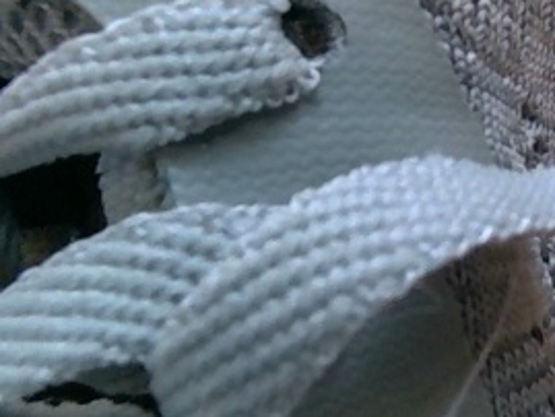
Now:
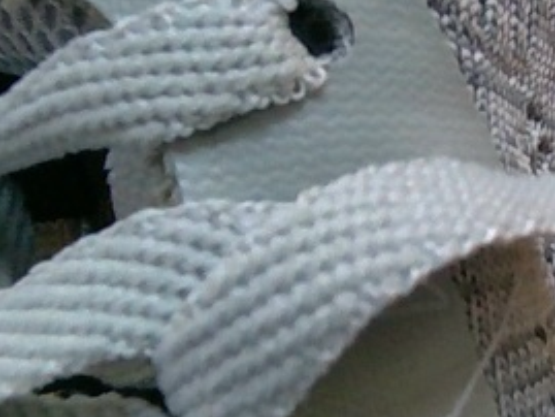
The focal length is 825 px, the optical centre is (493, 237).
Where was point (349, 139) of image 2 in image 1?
moved
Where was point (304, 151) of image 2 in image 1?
moved
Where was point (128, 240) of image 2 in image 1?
moved
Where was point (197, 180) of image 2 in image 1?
moved
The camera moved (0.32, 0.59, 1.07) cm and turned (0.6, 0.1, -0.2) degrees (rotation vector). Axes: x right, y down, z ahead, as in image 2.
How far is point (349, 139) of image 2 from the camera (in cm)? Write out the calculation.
Match in image 1: it moved, so can't triangulate
Depth by eye ≈ 6.4 cm
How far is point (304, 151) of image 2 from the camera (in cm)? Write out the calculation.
Match in image 1: it moved, so can't triangulate
Depth by eye ≈ 6.3 cm
